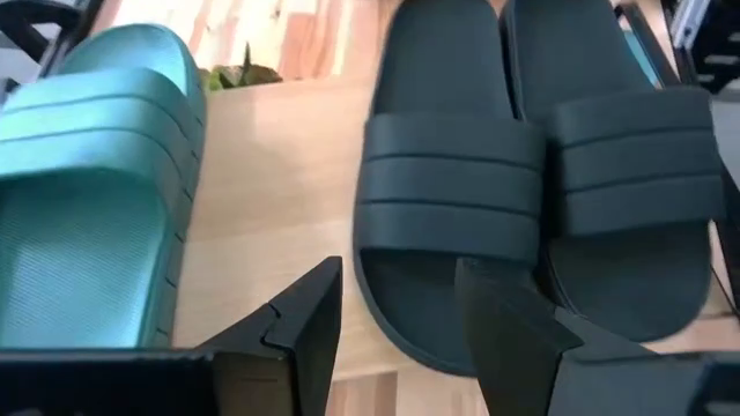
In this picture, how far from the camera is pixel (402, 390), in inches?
12.9 inches.
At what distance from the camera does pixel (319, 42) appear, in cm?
46.6 centimeters.
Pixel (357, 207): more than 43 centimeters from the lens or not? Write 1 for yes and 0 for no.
0
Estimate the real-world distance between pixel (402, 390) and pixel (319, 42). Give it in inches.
15.9 inches.
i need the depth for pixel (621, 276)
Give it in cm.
19.1 centimeters.
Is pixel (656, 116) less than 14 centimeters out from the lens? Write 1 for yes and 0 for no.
0
